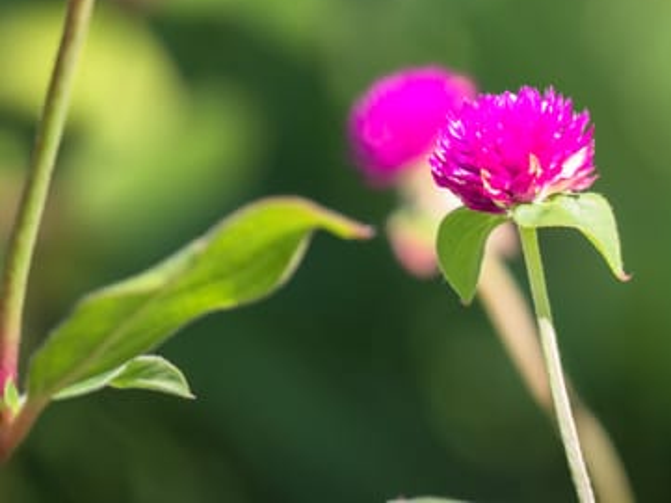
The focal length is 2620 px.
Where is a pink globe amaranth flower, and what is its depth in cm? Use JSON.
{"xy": [513, 149], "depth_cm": 34.8}
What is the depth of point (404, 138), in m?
0.447
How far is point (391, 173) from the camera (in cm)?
45.6
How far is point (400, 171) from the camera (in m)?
0.457
